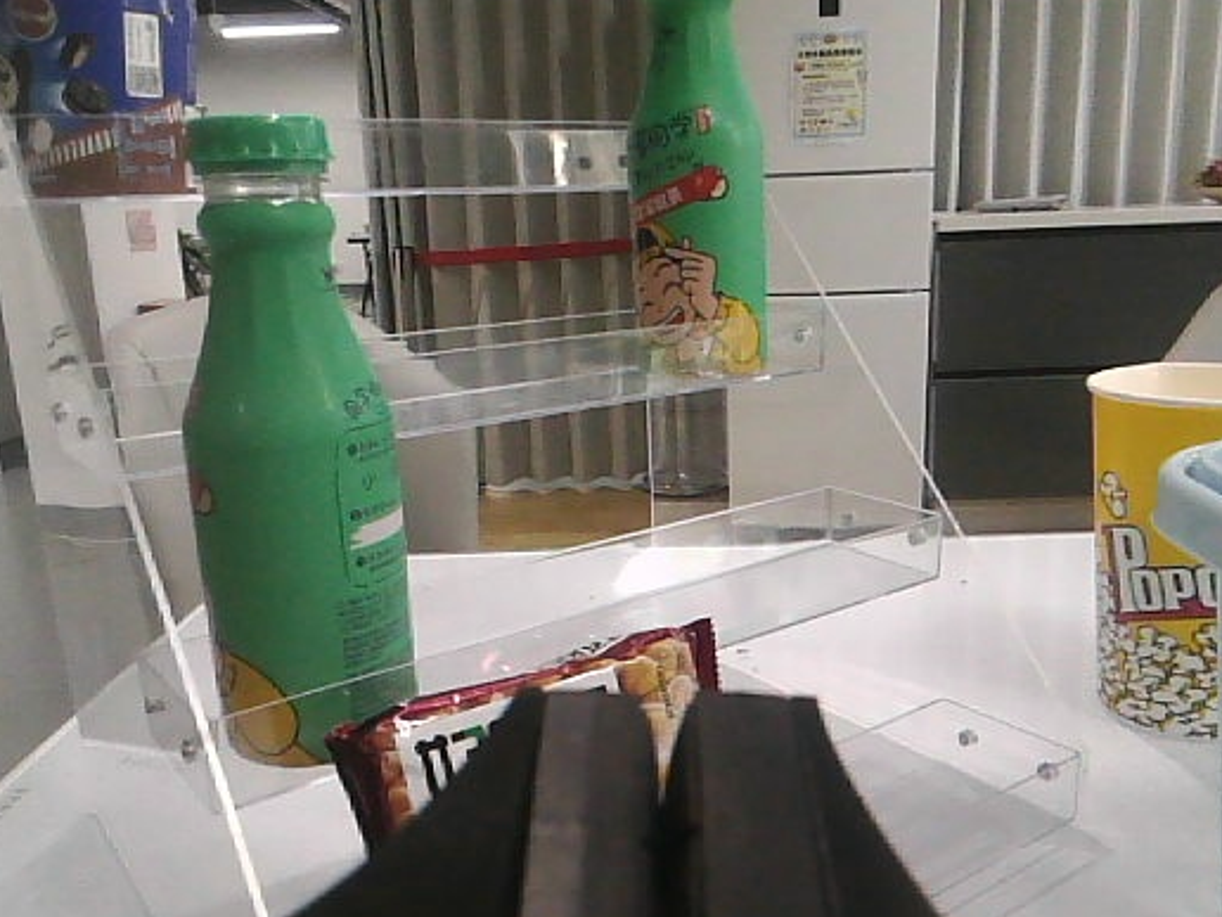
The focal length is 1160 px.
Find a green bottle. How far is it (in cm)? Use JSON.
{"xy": [292, 458], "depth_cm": 35.7}
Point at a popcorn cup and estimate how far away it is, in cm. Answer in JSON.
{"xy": [1154, 517], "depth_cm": 37.3}
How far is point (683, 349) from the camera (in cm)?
53.9
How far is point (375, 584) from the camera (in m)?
0.380
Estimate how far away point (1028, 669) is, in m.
0.692
